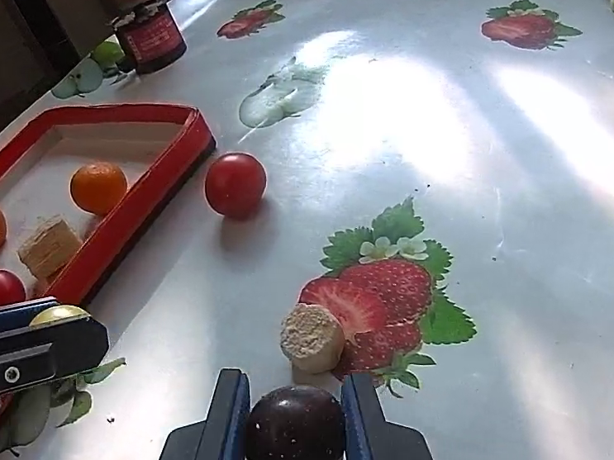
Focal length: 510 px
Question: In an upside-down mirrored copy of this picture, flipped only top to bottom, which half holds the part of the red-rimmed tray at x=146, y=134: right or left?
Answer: left

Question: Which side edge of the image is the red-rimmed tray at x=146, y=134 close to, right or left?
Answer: left

